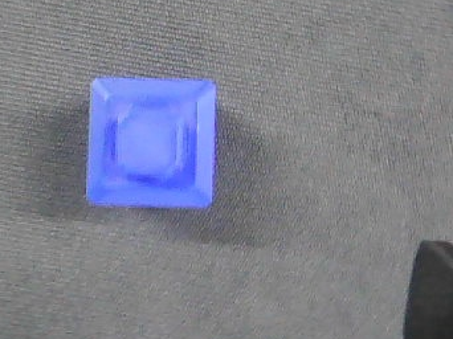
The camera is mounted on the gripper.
[request] Is the blue cube @ 152,125's width bigger than 2.8 cm?
A) No
B) Yes
[reply] B
[request] please estimate depth for the blue cube @ 152,125
A) 32.8 cm
B) 21.5 cm
[reply] B
